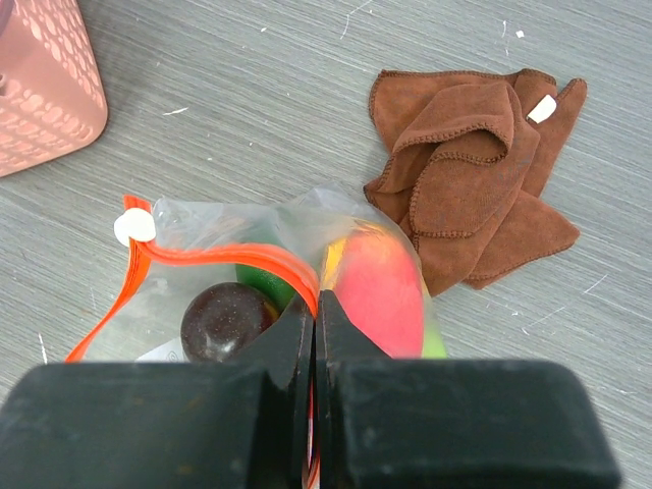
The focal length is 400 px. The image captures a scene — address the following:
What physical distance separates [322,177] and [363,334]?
301 millimetres

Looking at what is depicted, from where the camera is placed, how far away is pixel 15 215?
38.3cm

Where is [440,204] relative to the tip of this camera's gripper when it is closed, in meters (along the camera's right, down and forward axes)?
(0.102, -0.055, 0.185)

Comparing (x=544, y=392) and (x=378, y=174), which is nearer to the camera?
(x=544, y=392)

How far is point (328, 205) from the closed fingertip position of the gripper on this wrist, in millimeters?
235

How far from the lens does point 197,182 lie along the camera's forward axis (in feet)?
1.266

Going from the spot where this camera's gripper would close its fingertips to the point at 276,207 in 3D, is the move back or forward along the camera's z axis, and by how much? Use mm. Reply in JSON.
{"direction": "forward", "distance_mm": 190}

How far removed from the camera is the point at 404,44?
1.327ft

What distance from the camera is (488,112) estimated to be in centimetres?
32.0

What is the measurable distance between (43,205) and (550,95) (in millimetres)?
491

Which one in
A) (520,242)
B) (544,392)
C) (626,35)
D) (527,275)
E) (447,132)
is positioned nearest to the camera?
(544,392)

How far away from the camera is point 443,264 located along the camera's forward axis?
0.331m

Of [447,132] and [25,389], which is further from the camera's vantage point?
[447,132]

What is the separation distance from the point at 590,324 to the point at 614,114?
0.685 ft

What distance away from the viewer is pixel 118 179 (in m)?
0.387

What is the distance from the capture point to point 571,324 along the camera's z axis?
36.4cm

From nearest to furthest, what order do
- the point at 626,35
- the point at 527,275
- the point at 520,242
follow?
the point at 520,242 → the point at 527,275 → the point at 626,35

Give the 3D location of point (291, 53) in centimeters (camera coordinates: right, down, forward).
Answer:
(-2.9, -19.9, 40.4)

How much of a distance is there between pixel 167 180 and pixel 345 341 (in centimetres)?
34.3

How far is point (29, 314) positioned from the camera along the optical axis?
370mm

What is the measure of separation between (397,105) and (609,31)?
235mm

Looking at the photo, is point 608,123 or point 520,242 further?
point 608,123

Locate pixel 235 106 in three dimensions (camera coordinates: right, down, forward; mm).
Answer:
(-84, -142, 397)

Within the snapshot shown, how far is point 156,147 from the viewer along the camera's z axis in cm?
39.1

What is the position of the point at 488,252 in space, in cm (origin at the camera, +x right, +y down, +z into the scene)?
(14.3, 0.3, 34.0)

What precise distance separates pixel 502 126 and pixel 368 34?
0.613 feet

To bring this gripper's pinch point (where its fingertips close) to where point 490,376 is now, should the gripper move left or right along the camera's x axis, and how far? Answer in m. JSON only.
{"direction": "right", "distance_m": 0.017}
